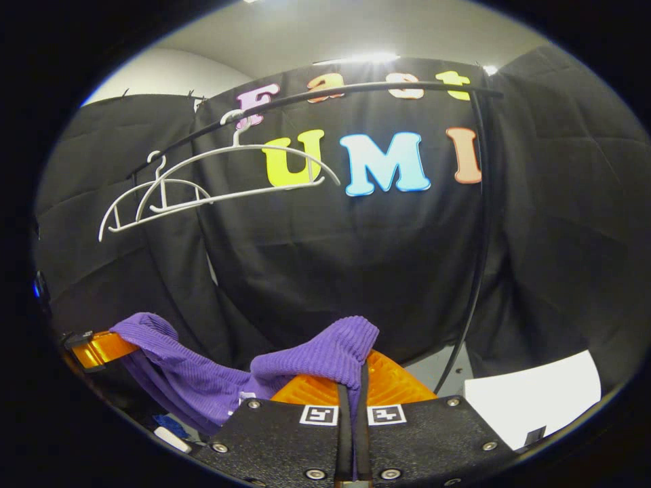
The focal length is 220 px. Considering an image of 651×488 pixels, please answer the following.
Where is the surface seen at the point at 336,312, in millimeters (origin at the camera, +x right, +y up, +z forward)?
(46, -379, 1015)

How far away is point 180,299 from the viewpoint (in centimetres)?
92.9

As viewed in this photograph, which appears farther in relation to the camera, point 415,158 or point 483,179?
point 415,158

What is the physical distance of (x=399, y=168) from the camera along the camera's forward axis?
2.718ft

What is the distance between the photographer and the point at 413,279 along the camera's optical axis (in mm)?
932

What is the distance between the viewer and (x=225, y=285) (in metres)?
1.124

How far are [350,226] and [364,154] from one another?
0.359 meters

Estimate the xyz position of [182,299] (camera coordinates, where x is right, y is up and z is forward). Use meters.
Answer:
(-0.774, -0.324, 0.941)

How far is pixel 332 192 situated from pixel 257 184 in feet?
1.254

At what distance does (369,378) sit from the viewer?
93mm

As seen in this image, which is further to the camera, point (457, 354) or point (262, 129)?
point (262, 129)

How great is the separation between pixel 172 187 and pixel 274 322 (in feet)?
3.537

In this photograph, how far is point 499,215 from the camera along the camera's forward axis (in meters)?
0.782

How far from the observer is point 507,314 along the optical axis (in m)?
0.798

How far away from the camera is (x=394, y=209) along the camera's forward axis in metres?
0.871

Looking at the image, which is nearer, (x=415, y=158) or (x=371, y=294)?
(x=415, y=158)

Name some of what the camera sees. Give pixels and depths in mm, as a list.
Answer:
- garment (325, 352): 109 mm

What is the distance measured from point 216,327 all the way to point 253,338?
10.36 inches
